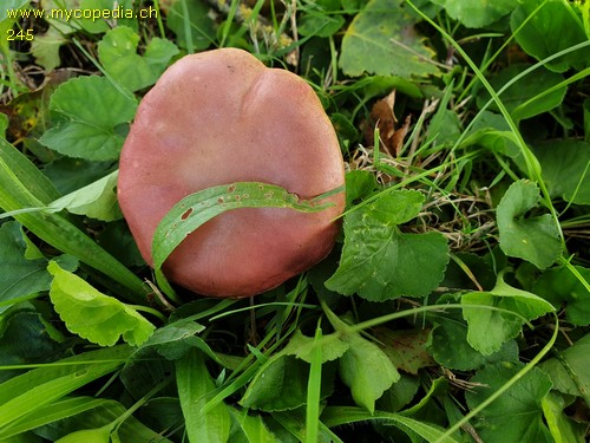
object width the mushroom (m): 0.09
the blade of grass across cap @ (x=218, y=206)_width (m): 0.01
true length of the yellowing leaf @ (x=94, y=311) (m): 0.05
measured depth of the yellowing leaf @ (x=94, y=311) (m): 0.40
